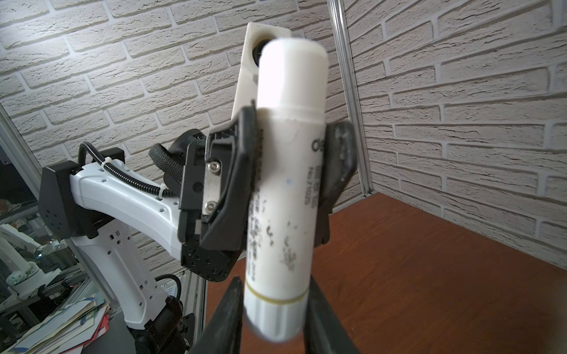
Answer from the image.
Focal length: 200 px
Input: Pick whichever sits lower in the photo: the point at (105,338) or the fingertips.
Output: The point at (105,338).
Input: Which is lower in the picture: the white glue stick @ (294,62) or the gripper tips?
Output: The gripper tips.
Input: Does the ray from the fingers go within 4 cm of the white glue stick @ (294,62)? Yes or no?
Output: No.
